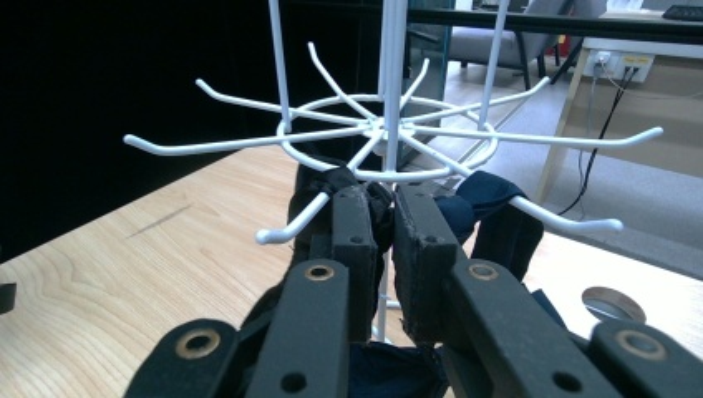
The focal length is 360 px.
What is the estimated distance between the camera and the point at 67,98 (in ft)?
2.925

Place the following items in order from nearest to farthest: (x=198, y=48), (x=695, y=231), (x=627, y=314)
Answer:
(x=627, y=314), (x=198, y=48), (x=695, y=231)

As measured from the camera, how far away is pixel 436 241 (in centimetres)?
7.7

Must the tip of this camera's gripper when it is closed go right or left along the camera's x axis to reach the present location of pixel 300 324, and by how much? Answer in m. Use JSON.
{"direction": "left", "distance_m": 0.017}

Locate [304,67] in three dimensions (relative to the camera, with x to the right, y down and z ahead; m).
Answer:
(-0.183, -0.517, 1.416)

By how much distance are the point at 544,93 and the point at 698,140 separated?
6.122 feet

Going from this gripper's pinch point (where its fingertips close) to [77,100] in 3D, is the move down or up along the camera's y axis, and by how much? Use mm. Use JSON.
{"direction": "up", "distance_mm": 257}

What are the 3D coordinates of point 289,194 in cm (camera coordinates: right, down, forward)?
(-8.4, -0.5, 49.4)

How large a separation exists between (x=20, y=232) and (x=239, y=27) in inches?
34.61

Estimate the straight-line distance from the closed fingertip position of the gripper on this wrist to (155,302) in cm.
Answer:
31.5

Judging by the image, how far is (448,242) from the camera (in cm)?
7.6

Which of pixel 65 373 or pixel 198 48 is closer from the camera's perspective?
pixel 65 373

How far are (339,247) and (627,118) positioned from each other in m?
1.455

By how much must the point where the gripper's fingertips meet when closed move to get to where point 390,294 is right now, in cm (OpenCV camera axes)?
(2.9, 8.4, 22.8)

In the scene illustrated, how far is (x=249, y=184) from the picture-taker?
1.700 feet

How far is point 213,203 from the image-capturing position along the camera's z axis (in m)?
0.482

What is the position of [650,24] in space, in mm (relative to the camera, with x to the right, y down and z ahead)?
(652, -379, 779)

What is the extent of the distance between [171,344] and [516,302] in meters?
0.057

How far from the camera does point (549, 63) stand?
3.364 metres

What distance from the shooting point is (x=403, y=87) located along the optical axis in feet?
4.925

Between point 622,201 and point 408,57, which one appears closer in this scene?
point 408,57

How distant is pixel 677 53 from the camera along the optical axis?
3.367 ft

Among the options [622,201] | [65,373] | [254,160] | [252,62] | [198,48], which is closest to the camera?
[65,373]

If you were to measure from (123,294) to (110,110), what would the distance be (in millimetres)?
834

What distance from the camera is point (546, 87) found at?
2.936 meters

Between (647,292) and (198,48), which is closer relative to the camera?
(647,292)

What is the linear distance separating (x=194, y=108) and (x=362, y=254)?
126.8 centimetres
